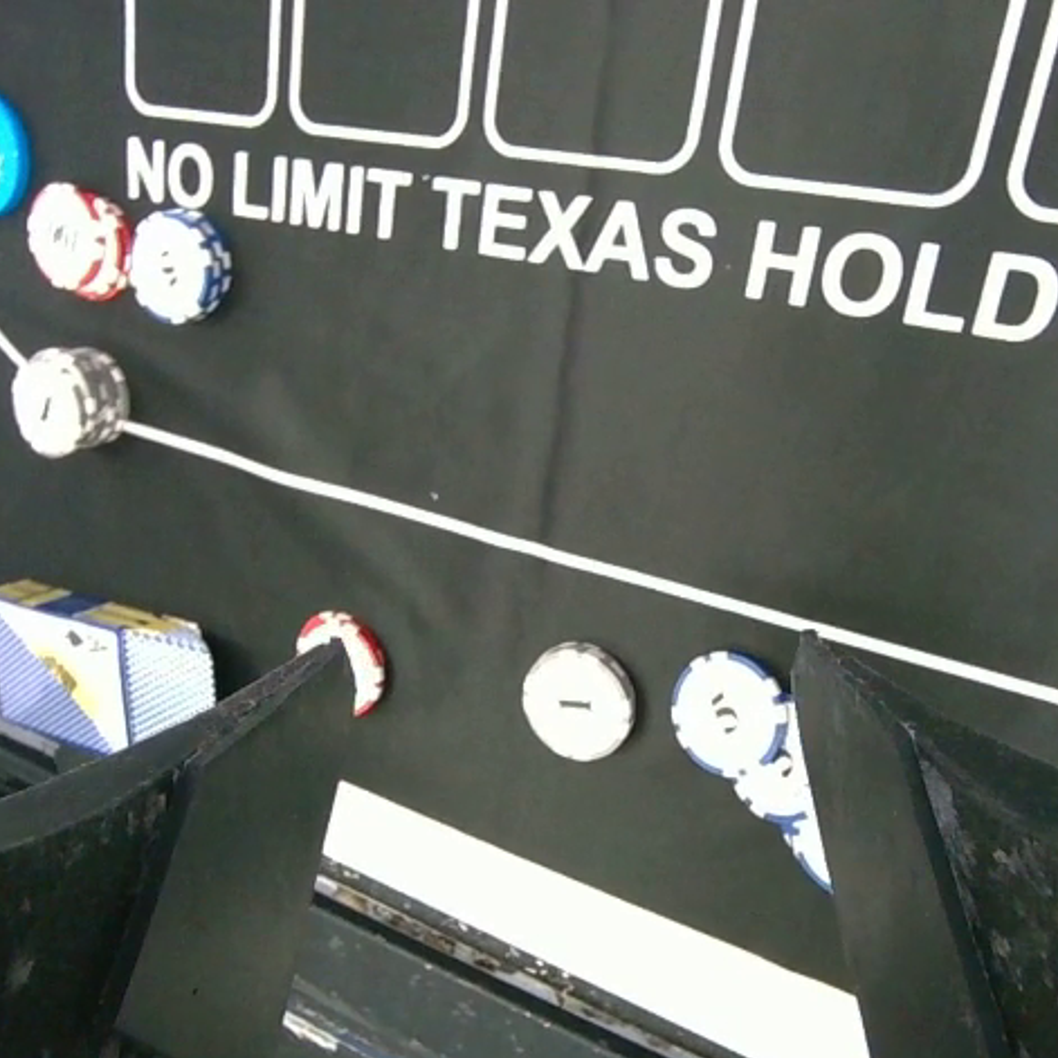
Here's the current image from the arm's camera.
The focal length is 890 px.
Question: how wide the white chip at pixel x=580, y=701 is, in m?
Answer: 0.040 m

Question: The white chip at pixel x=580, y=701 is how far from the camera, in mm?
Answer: 300 mm

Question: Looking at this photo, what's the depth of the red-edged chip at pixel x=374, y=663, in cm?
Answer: 33.7 cm

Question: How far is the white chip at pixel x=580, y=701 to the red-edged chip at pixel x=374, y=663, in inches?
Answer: 3.5 in

